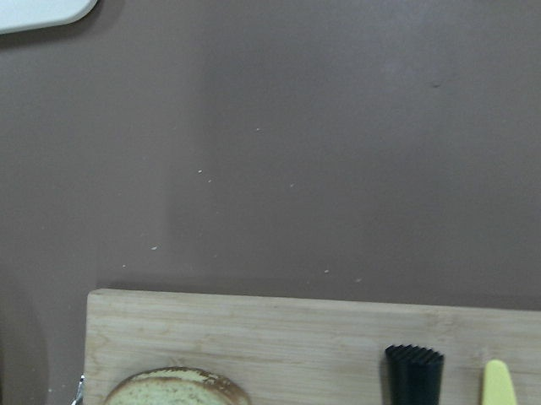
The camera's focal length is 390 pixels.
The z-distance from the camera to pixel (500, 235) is 256mm.
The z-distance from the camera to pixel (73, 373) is 307mm.
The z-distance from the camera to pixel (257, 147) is 296mm.
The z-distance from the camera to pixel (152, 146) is 313mm.
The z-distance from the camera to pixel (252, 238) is 290mm.
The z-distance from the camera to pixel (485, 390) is 233mm.
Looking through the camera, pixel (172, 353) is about 279mm away.
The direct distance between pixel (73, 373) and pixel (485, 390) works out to 295mm.
